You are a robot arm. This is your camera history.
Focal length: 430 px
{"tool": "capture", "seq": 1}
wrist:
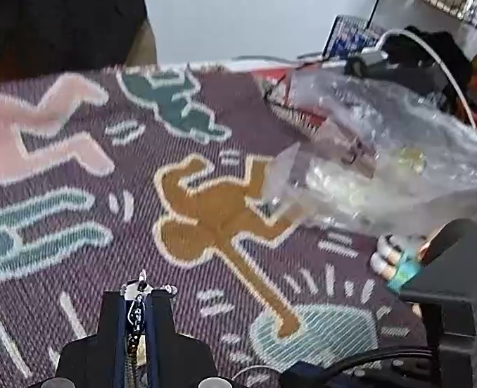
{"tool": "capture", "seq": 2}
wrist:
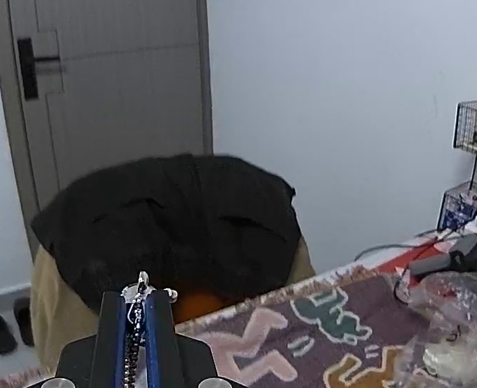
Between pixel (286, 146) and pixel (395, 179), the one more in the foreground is pixel (395, 179).
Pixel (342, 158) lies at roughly 133.5 cm from the camera.
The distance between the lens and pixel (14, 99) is 139.7 cm.
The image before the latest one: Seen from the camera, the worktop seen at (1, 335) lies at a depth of 22.2 cm.
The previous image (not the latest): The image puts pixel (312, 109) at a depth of 44.0 cm.
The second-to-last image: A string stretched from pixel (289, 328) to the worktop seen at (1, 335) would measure 19.7 cm.
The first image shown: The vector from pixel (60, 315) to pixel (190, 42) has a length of 109.3 cm.
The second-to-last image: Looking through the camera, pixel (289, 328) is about 30.5 cm away.
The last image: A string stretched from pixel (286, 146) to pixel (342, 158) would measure 27.5 cm.
